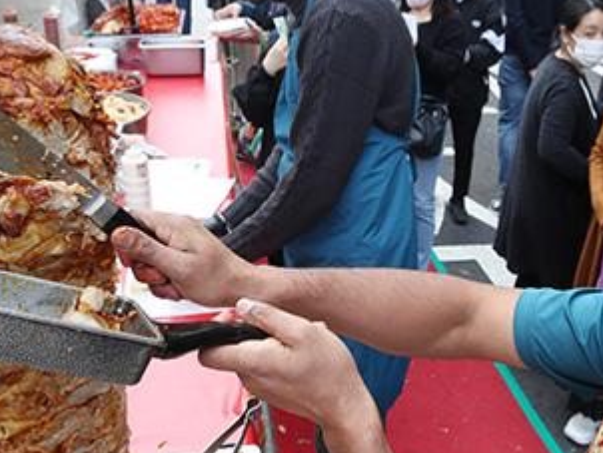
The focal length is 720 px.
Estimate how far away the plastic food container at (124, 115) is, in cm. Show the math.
Edges: (104, 107), (151, 107)
Physical span ≈ 25.3 cm
Apparent span = 151 − 104 = 47 px
Distance from the camera = focal length × physical span / apparent span = 720 × 25.3 / 47 = 387.6 cm
